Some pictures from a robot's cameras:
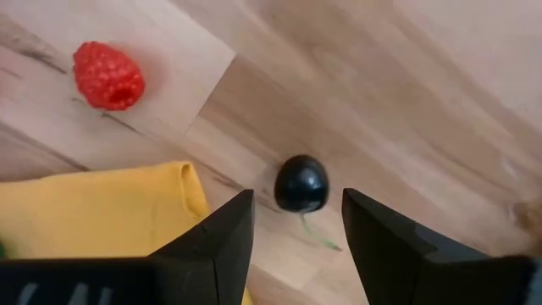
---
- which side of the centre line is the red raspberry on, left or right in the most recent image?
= left
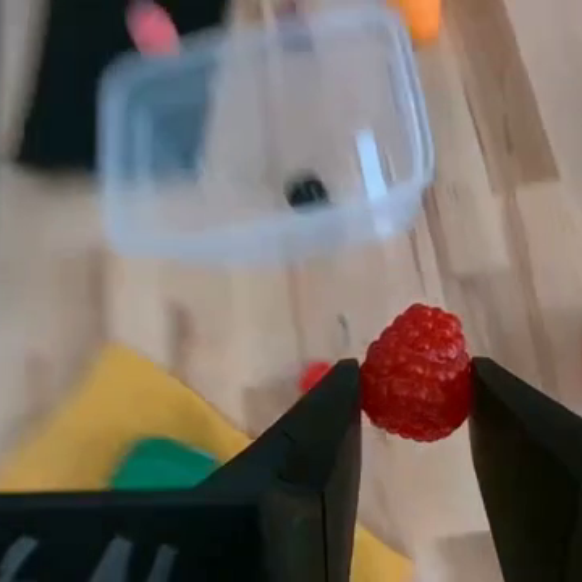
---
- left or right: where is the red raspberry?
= right
